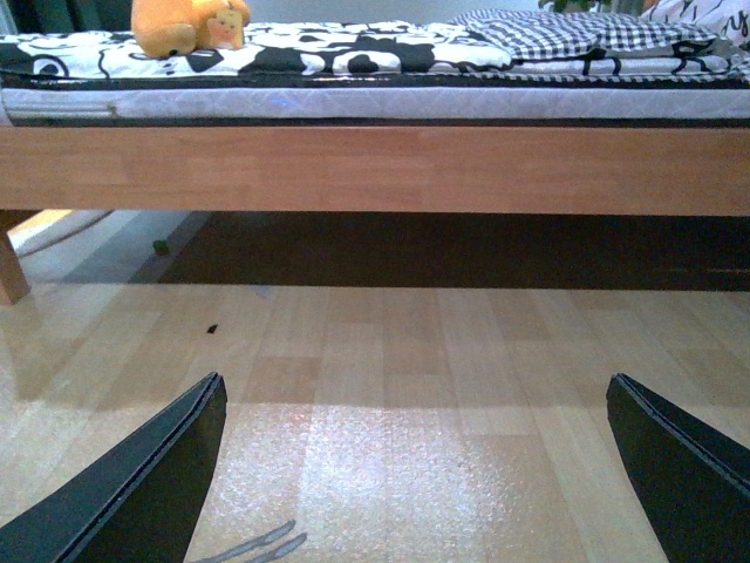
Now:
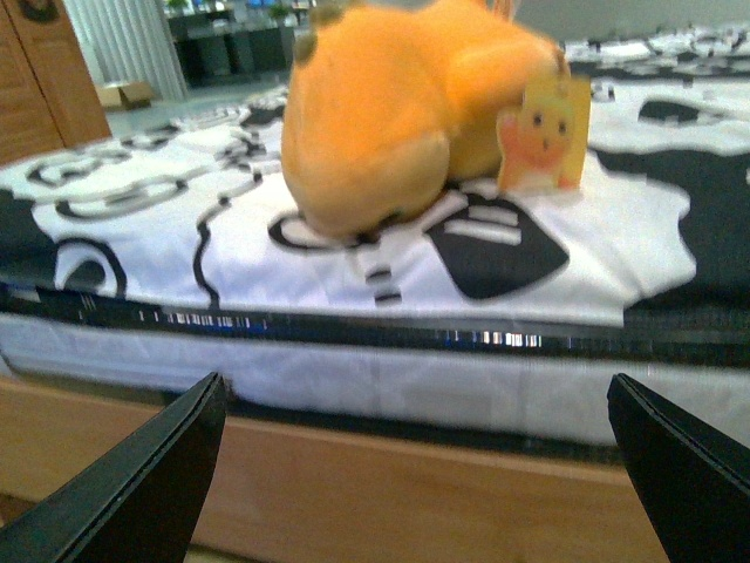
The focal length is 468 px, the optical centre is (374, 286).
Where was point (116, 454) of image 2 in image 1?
on the gripper
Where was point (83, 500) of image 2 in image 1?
on the gripper
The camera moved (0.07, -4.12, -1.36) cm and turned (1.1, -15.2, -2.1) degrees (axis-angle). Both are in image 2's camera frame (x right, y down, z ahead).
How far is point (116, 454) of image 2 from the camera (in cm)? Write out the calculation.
Same point in image 1: it moves with the camera, so can't triangulate
Depth by eye: about 7.4 cm
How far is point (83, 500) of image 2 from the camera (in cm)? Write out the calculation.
Same point in image 1: it moves with the camera, so can't triangulate
Depth by eye: about 6.5 cm
